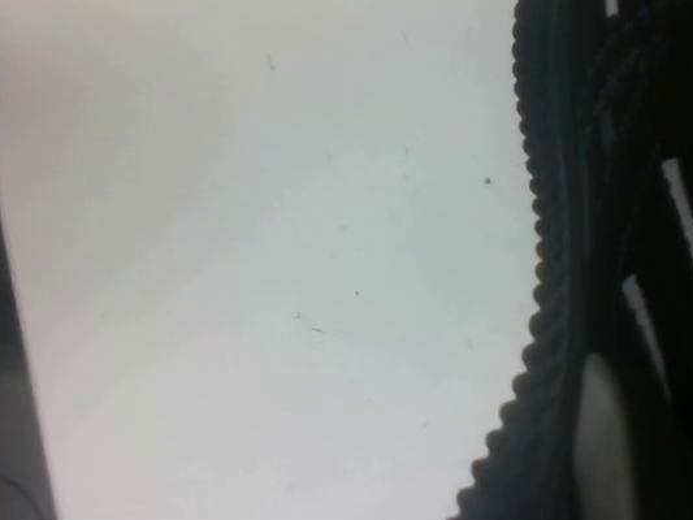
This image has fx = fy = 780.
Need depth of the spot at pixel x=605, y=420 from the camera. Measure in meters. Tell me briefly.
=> From the viewpoint of this photo, the spot at pixel x=605, y=420 is 0.095 meters away.
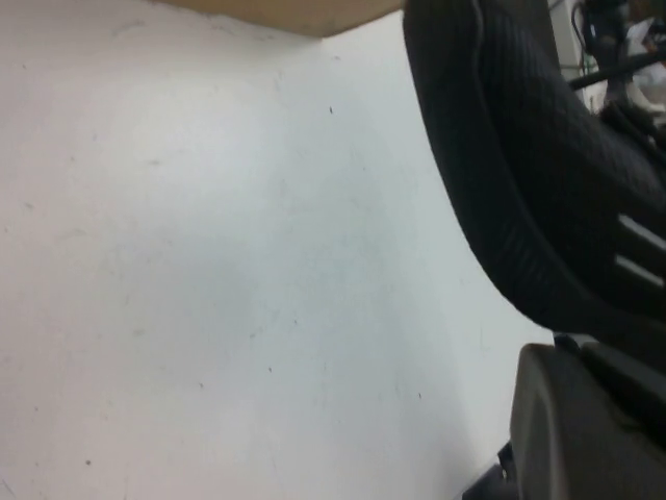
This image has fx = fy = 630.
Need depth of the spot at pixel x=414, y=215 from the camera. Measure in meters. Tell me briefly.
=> From the viewpoint of this photo, the spot at pixel x=414, y=215 is 0.552 meters away.
